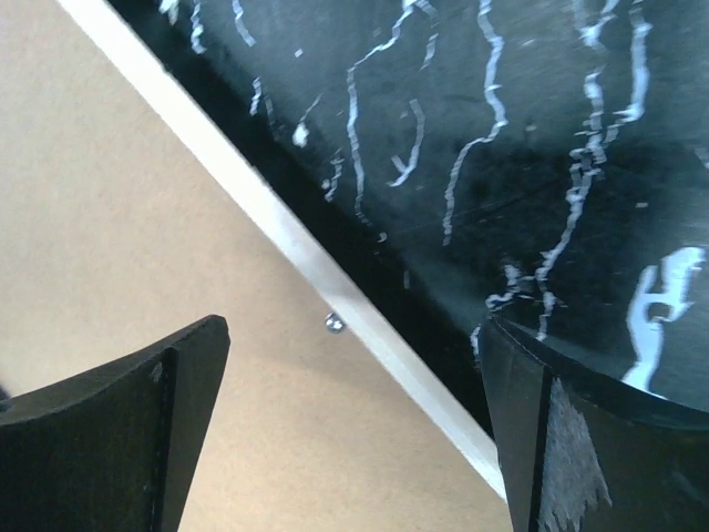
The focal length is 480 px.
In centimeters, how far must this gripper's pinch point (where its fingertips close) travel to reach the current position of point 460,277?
4.1

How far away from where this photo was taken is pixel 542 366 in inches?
3.79

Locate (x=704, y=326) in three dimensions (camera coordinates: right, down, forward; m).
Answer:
(0.098, 0.017, 0.130)

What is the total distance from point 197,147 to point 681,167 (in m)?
0.148

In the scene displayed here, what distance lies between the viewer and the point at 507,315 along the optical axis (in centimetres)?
15.7

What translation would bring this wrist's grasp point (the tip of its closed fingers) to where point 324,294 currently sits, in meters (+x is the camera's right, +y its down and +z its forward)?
(-0.009, -0.009, 0.024)

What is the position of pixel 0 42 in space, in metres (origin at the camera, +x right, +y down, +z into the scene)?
(-0.148, -0.093, 0.206)

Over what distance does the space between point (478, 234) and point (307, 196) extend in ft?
0.200

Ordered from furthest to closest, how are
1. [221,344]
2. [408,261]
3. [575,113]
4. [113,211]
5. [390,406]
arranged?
[113,211]
[390,406]
[408,261]
[221,344]
[575,113]

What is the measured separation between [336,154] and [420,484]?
138 mm

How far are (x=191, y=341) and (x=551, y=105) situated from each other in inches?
4.40

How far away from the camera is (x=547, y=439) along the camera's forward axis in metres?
0.091

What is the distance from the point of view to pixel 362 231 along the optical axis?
169 mm

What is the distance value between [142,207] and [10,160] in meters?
0.086

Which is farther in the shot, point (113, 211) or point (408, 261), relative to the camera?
point (113, 211)

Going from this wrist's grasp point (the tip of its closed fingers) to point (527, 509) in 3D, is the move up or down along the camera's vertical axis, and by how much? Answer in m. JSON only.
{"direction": "down", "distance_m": 0.034}

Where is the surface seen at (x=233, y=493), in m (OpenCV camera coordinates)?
(-0.068, 0.128, 0.269)

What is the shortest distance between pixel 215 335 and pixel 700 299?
137 millimetres

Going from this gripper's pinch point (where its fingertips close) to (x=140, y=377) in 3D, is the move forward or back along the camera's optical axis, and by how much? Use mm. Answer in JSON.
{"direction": "back", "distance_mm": 54}

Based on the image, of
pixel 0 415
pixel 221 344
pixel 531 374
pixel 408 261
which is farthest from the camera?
pixel 408 261

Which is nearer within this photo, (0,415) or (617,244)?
(0,415)

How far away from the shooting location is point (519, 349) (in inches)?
4.30

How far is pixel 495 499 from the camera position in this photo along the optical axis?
18.3 centimetres

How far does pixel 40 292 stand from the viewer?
10.71 inches

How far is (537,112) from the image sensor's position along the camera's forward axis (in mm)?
128

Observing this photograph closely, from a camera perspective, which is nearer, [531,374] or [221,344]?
[531,374]

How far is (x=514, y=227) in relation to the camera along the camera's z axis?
14.4 centimetres
